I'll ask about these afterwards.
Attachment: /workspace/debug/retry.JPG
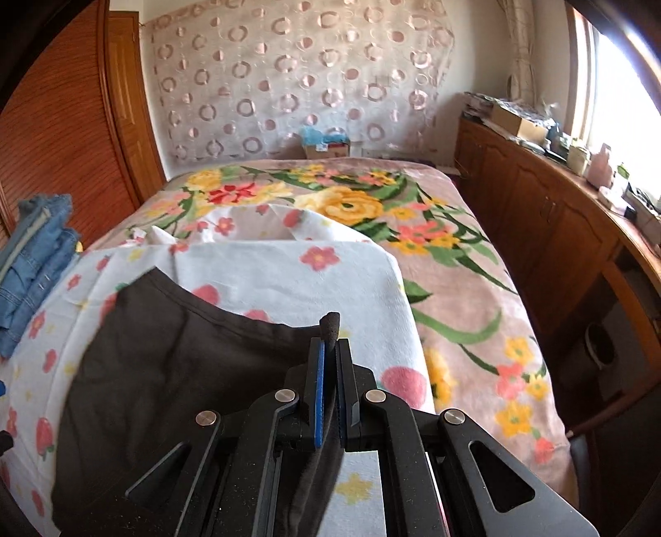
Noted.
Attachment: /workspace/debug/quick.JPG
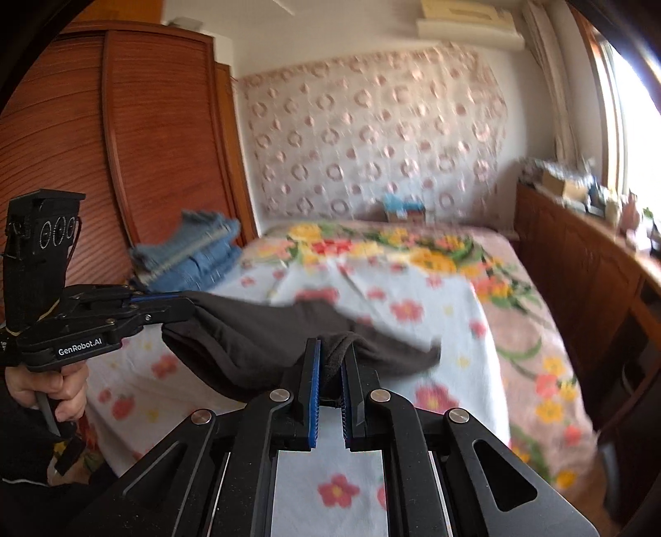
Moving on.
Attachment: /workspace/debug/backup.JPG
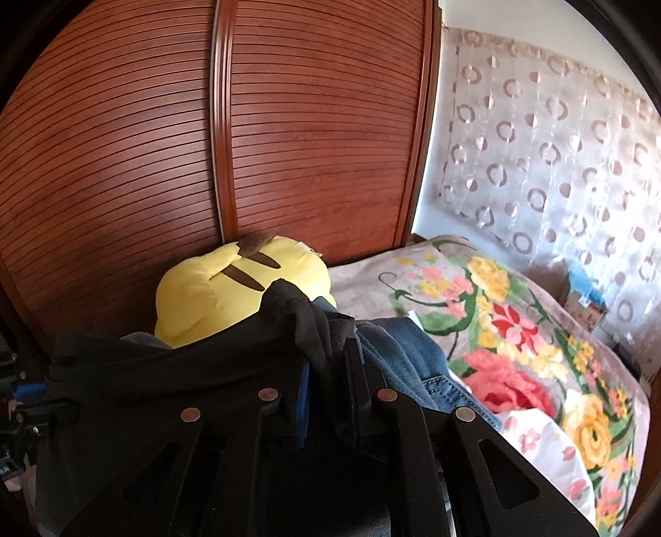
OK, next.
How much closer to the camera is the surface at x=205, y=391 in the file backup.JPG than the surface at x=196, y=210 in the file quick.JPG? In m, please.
1.08
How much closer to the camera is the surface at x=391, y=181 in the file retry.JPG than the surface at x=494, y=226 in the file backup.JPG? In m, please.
0.42
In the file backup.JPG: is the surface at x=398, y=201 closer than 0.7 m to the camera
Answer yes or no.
no
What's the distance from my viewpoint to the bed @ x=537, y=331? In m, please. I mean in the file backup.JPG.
0.66
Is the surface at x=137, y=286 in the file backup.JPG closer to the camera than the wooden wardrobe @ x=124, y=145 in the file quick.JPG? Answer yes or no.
yes
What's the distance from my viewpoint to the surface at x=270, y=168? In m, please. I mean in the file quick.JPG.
2.31
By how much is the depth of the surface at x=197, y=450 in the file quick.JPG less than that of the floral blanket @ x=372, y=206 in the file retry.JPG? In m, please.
0.86
